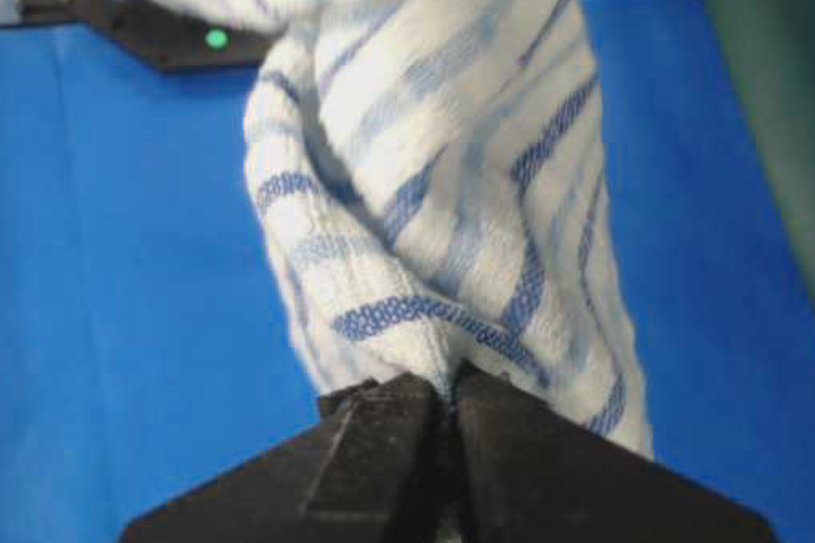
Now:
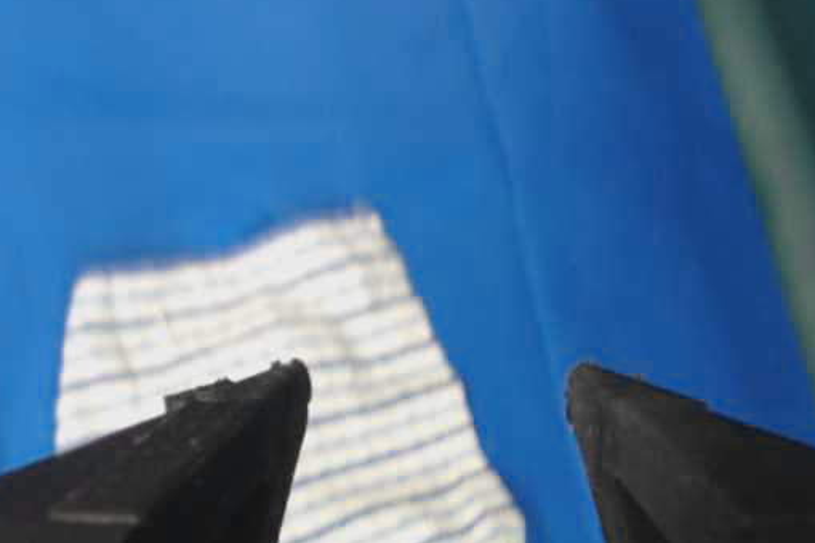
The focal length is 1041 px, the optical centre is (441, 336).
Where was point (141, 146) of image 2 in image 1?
[229, 275]
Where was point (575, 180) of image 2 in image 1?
[621, 282]
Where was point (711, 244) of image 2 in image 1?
[753, 334]
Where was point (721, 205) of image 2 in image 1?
[760, 298]
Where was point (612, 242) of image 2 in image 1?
[658, 337]
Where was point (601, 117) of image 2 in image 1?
[642, 223]
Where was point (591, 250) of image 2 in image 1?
[639, 346]
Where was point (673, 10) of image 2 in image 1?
[704, 121]
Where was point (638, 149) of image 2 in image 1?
[678, 251]
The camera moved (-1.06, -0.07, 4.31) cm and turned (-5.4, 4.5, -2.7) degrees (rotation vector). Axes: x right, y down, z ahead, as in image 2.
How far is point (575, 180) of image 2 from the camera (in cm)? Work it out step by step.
Match in image 1: (621, 282)
Lens distortion: small
Corrected for the turn = (621, 282) rotated by (5.4, -4.5, 2.7) degrees = (544, 191)
Shift in x = 544 - 575 = -31 px
Pixels from centre = 544 - 441 = 103 px
Depth = (focal length × move right - pixels from centre × move ahead) / shift = (1041 × (-1.06) - 103 × 4.31) / (-31) = (-1103.46 - 443.93) / (-31) = -1547.39 / (-31) = 49.9 cm
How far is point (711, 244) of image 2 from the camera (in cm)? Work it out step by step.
Match in image 1: (753, 334)
Lens distortion: small
Corrected for the turn = (753, 334) rotated by (5.4, -4.5, 2.7) degrees = (669, 249)
Shift in x = 669 - 711 = -42 px
Pixels from centre = 669 - 441 = 228 px
Depth = (focal length × move right - pixels from centre × move ahead) / shift = (1041 × (-1.06) - 228 × 4.31) / (-42) = (-1103.46 - 982.68) / (-42) = -2086.14 / (-42) = 49.7 cm
